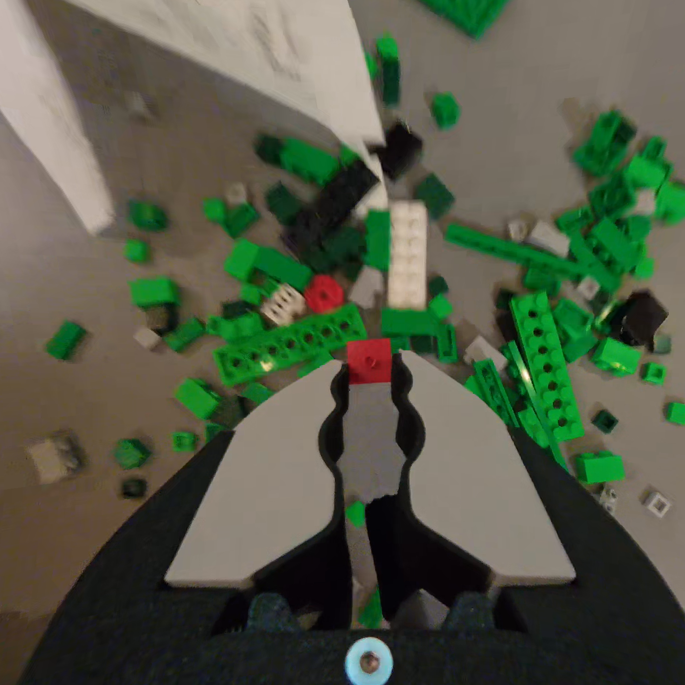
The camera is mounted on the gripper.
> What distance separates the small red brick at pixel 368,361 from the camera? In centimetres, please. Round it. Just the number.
14
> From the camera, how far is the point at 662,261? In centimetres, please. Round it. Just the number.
17
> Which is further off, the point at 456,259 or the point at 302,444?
point at 456,259
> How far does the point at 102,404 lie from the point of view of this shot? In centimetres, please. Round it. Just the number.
18
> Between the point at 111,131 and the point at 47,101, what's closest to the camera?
point at 47,101
